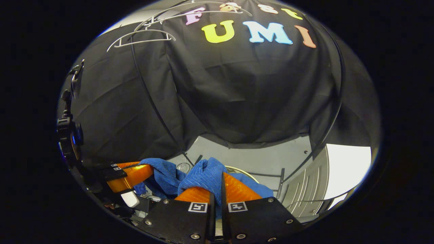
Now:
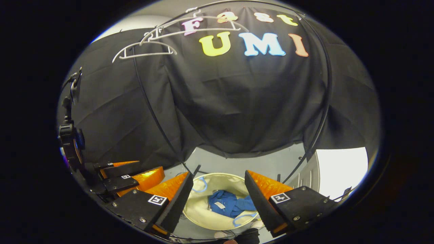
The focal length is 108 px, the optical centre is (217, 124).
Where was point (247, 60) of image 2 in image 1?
[252, 46]
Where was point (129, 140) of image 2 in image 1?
[128, 130]
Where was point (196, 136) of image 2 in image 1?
[198, 124]
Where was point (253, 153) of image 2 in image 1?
[257, 143]
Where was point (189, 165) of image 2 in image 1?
[190, 155]
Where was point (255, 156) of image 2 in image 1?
[260, 147]
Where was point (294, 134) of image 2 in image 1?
[301, 126]
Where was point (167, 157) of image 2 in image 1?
[168, 147]
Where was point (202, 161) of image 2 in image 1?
[204, 151]
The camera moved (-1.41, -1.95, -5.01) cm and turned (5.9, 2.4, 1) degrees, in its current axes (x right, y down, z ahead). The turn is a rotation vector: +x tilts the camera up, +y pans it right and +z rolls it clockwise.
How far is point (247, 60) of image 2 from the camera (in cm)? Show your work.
In image 1: (252, 46)
Lens distortion: too large to triangulate
Estimated depth ≈ 68.3 cm
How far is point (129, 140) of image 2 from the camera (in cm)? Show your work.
In image 1: (128, 130)
Lens distortion: too large to triangulate
Estimated depth ≈ 68.7 cm
